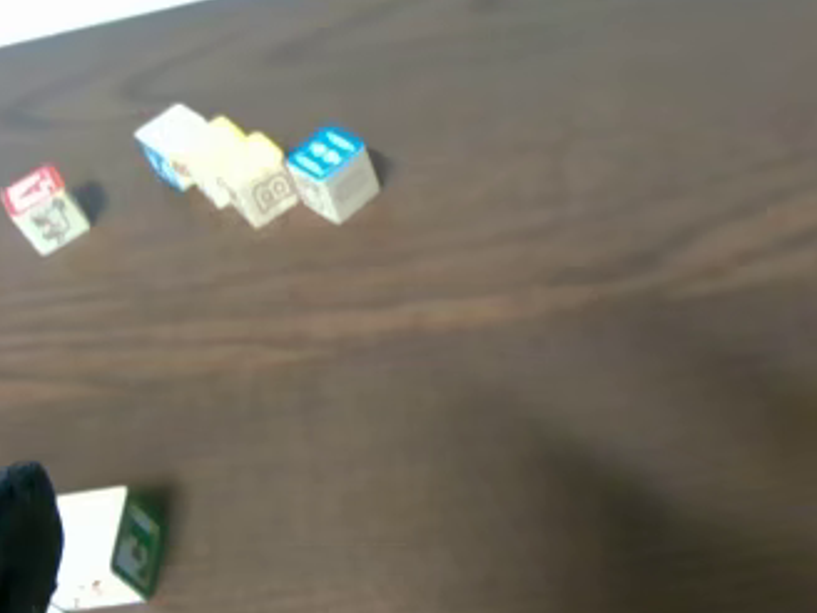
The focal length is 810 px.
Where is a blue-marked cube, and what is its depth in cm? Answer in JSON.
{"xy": [330, 163], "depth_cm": 37.9}
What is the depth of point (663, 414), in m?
0.290
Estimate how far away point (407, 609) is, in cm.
26.1
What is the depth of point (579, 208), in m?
0.369
